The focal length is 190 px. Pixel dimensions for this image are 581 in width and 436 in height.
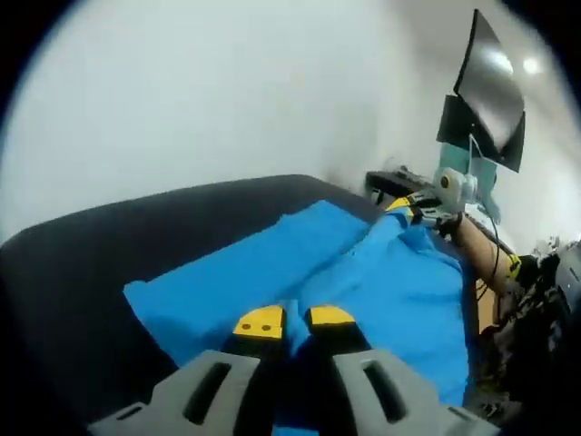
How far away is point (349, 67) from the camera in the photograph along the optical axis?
64.7 centimetres

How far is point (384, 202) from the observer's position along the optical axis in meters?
1.326

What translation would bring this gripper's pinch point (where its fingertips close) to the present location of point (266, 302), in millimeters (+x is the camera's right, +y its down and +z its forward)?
(-27, 39, 64)

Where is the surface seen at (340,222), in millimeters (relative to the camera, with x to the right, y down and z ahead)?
(98, 8, 399)

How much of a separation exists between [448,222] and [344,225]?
0.733 ft

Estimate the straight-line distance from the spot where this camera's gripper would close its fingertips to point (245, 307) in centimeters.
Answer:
8.0

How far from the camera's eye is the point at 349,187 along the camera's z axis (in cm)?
114.3

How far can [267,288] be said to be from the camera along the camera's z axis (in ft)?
0.680

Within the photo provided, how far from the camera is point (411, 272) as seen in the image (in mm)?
236

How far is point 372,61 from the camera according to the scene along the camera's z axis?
0.720 metres

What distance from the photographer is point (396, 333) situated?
145 mm

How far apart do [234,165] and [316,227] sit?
0.337 meters

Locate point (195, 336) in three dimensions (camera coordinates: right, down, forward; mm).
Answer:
(-84, 101, 125)

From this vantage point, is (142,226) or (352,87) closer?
(142,226)

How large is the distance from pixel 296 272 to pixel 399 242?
0.201 metres

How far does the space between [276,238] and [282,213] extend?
4.50 inches

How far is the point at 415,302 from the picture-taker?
0.186 m

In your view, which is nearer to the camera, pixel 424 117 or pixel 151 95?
pixel 151 95

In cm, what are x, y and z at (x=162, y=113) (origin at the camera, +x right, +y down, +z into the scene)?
(-30.2, -23.9, 31.5)

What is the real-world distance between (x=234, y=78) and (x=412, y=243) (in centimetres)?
57.2

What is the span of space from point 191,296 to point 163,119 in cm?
39.8

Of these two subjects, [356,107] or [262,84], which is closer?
[262,84]

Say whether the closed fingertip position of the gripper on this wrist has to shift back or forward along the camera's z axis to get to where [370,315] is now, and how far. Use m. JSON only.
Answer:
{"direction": "forward", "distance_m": 0.042}

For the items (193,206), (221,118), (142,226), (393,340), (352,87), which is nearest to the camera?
(393,340)

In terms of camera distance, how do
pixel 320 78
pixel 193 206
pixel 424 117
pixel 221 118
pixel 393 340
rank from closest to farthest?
pixel 393 340
pixel 193 206
pixel 221 118
pixel 320 78
pixel 424 117

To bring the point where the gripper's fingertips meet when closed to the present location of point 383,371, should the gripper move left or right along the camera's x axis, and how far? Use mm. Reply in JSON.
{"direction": "right", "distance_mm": 32}

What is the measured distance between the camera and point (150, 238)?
240mm
